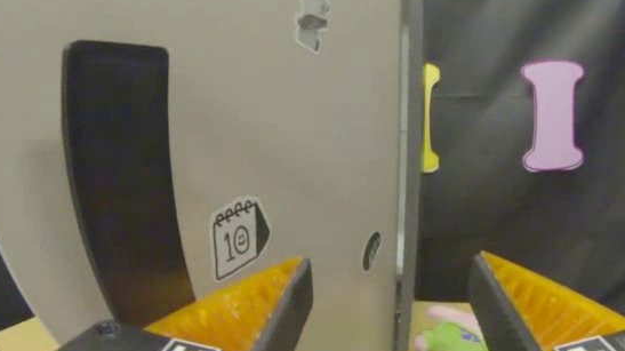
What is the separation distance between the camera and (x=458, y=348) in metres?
0.497

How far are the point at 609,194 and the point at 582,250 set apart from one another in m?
0.200

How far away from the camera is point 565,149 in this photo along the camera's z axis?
0.761 metres

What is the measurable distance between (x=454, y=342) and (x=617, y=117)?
73.5 cm

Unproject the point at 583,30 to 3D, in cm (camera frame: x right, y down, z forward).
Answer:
(66.4, -39.3, 65.8)

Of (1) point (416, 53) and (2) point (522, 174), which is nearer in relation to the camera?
(1) point (416, 53)

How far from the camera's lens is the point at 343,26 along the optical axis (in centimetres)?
26.3

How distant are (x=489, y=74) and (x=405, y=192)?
24.06 inches

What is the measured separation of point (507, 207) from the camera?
0.868 meters

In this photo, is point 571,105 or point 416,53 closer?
point 416,53

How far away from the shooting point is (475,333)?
19.86 inches

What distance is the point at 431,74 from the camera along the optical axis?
2.876 ft

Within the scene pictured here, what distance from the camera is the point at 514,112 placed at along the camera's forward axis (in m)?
0.801

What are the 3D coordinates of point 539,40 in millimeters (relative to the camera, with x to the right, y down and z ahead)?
(557, -370, 723)

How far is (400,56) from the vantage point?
14.07 inches

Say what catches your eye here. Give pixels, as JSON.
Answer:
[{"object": "calendar sticker", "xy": [238, 237]}, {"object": "shoe cabinet door", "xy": [210, 78]}]

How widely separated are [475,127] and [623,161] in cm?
42.8
